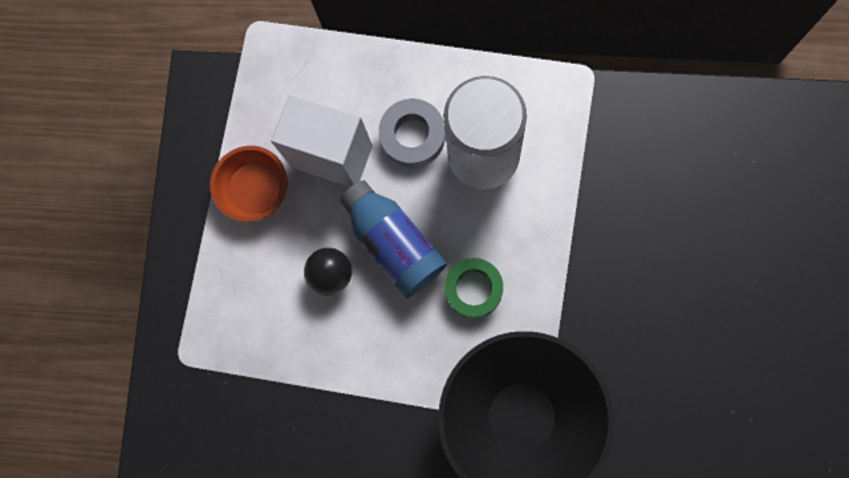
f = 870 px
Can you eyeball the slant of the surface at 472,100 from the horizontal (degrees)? 0 deg
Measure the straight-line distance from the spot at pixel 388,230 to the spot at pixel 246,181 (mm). 153 mm
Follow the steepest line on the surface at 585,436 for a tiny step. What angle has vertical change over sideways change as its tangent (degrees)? 57 deg
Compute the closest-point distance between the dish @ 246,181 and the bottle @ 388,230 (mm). 49 mm
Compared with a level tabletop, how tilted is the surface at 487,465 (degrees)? 55 deg
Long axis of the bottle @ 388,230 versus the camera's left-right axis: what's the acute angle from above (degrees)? 51 deg
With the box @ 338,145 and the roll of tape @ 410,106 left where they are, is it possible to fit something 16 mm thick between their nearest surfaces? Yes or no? no
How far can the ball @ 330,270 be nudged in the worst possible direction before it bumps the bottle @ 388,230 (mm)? 17 mm
